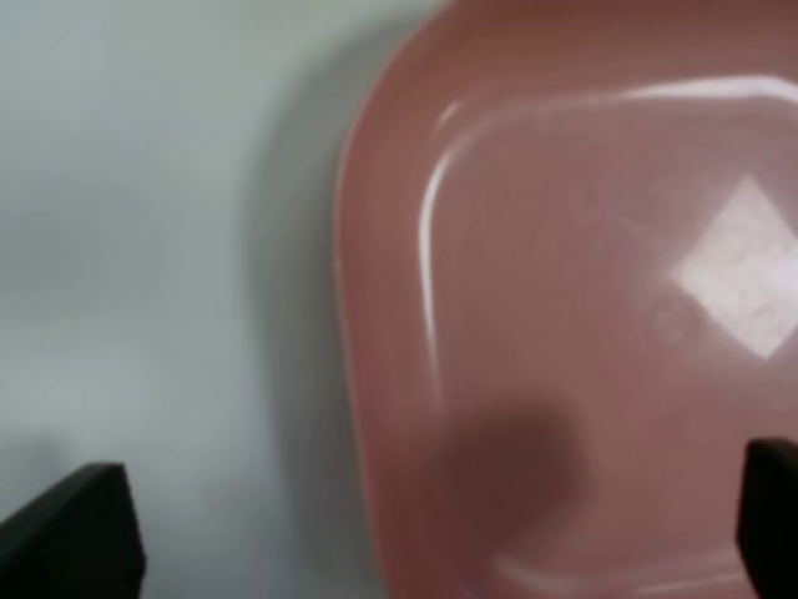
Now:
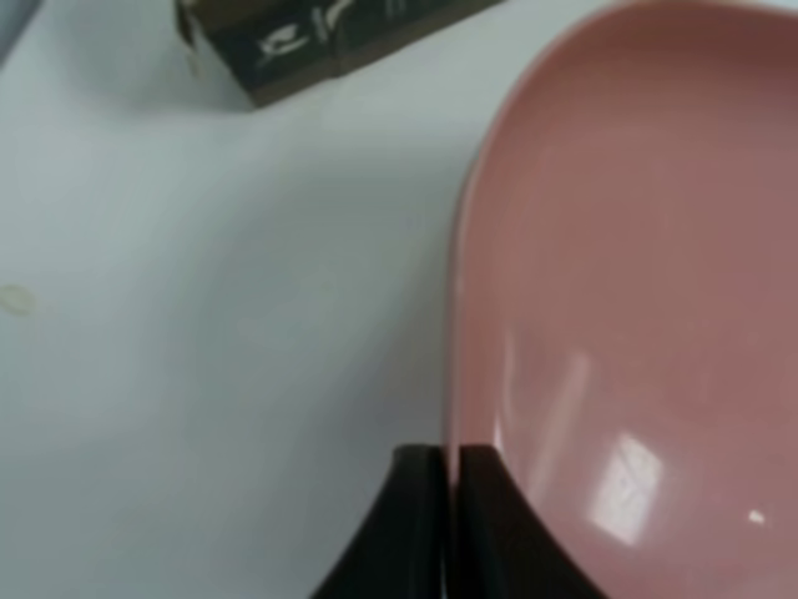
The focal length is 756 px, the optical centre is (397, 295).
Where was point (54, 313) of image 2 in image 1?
out of view
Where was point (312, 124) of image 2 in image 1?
out of view
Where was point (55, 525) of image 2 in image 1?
out of view
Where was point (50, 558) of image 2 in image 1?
out of view
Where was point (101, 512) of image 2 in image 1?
out of view
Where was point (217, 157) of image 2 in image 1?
out of view
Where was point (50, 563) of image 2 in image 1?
out of view
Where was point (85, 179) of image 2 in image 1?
out of view
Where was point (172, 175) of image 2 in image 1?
out of view
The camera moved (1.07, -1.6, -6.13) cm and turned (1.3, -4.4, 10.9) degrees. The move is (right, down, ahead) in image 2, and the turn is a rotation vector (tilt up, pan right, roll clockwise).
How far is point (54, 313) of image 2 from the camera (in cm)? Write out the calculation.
Same point in image 1: out of view, so can't triangulate
Depth ~ 18.6 cm
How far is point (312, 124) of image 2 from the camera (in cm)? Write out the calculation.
Same point in image 1: out of view, so can't triangulate
Depth ~ 19.6 cm
